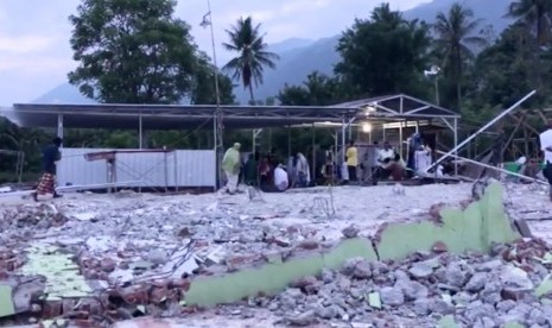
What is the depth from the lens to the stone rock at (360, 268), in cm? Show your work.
Edge pixels: (351, 269), (372, 269)
True size across the line of sight ≈ 19.4 cm
Size in the image = 372 − 351 = 21 px
Focal length ≈ 990 px
Depth = focal length × true size ÷ size in the image = 990 × 19.4 ÷ 21 = 914.6 cm
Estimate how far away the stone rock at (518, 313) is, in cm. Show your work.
Edge pixels: (503, 322), (528, 304)
True size across the line of sight ≈ 25.6 cm
Size in the image = √((528 − 503)² + (322 − 304)²) = 31 px
Depth = focal length × true size ÷ size in the image = 990 × 25.6 ÷ 31 = 817.5 cm
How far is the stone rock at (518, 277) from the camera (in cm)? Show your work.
Edge pixels: (500, 277), (532, 282)
True size across the line of sight ≈ 30.1 cm
Size in the image = √((532 − 500)² + (282 − 277)²) = 32 px
Depth = focal length × true size ÷ size in the image = 990 × 30.1 ÷ 32 = 931.2 cm
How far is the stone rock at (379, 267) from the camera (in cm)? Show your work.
Edge pixels: (371, 268), (388, 268)
True size across the line of sight ≈ 16.3 cm
Size in the image = 388 − 371 = 17 px
Depth = focal length × true size ÷ size in the image = 990 × 16.3 ÷ 17 = 949.2 cm
